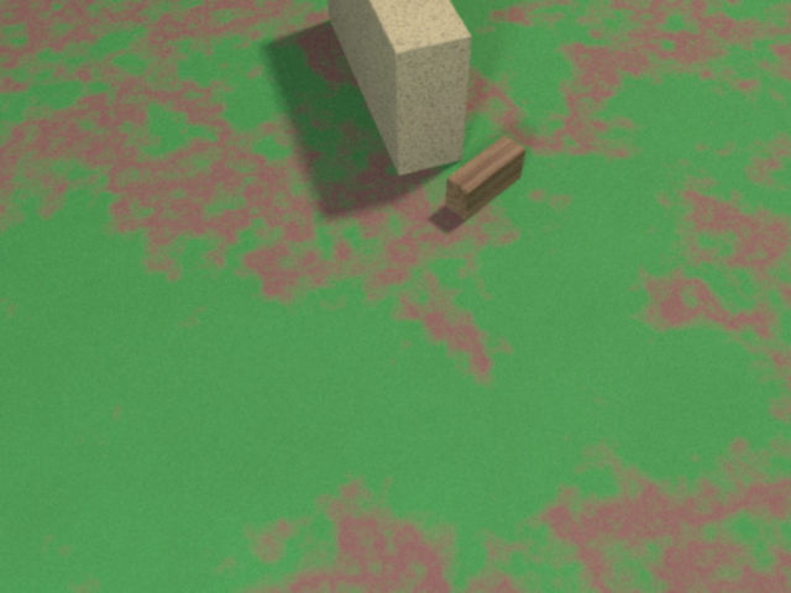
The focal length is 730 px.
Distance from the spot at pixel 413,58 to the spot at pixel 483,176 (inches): 3.9
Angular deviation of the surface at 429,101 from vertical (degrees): 0
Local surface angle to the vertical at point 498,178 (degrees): 1
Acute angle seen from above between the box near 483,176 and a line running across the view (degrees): 43
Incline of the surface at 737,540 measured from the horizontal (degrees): 0
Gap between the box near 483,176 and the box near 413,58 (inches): 1.0
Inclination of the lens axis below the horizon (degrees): 56
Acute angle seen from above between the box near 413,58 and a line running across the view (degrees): 72
